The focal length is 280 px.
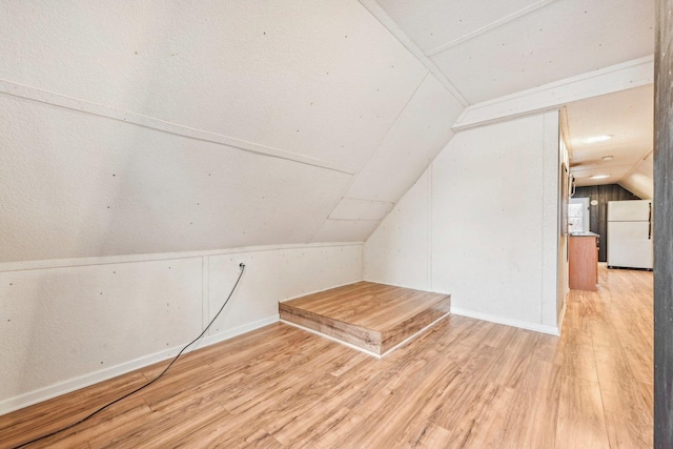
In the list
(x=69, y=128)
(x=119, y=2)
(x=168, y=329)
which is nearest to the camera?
(x=119, y=2)

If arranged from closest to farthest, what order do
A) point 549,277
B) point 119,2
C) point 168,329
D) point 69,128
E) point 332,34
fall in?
point 119,2, point 69,128, point 332,34, point 168,329, point 549,277

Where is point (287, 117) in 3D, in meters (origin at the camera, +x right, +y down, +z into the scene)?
(-0.32, -0.70, 1.83)

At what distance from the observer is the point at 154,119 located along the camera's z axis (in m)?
1.42

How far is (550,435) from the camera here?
1355 mm

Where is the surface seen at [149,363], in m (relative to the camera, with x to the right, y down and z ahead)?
(-1.37, 1.02, 2.05)

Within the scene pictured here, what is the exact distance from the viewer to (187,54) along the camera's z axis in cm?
130

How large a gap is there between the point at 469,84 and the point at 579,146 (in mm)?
2259

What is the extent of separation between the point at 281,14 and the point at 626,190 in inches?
376

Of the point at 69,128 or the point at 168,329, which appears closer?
the point at 69,128

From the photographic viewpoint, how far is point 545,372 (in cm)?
193

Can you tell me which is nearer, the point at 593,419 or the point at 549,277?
the point at 593,419

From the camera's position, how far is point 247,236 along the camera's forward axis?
2.55 meters

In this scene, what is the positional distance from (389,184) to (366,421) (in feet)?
7.64

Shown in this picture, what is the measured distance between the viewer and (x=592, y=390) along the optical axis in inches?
67.7

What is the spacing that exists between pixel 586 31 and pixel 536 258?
182 cm

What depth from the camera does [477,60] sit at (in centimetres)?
211

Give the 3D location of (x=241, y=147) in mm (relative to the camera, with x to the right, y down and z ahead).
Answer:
(-625, -504, 1832)

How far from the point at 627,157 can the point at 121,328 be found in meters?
6.43

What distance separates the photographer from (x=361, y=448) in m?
1.28

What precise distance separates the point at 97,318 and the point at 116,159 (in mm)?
1106

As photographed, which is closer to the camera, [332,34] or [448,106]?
[332,34]

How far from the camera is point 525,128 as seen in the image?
2.71 m
